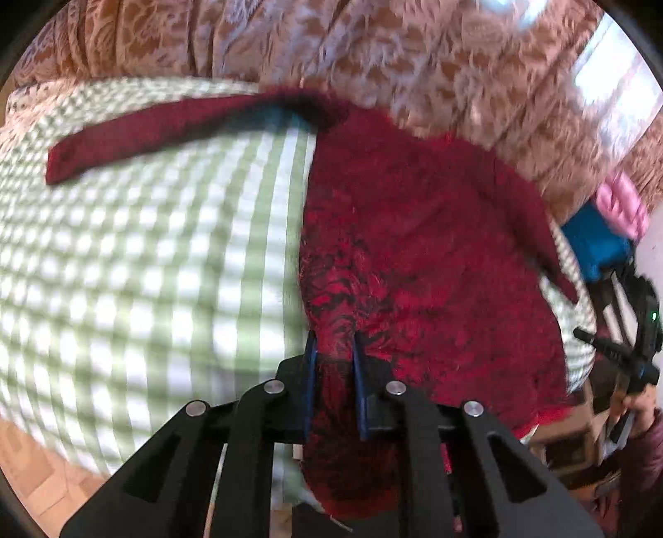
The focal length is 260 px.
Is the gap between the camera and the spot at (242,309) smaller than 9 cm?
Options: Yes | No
No
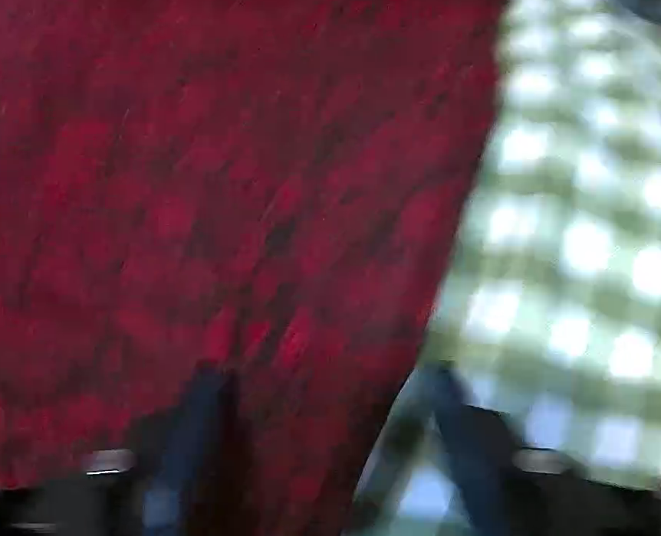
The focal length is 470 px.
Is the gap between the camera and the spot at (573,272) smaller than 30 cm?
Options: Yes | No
Yes
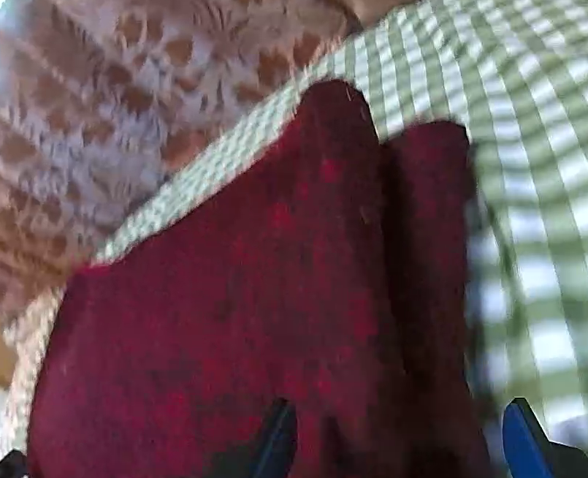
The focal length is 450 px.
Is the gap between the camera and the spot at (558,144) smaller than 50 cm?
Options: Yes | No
Yes
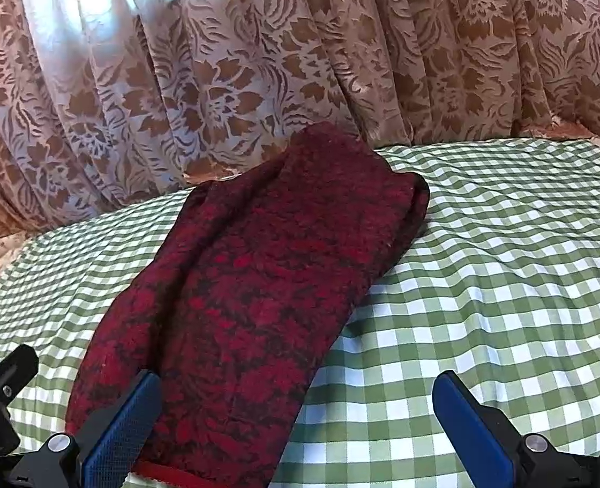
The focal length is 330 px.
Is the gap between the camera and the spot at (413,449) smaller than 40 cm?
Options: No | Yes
Yes
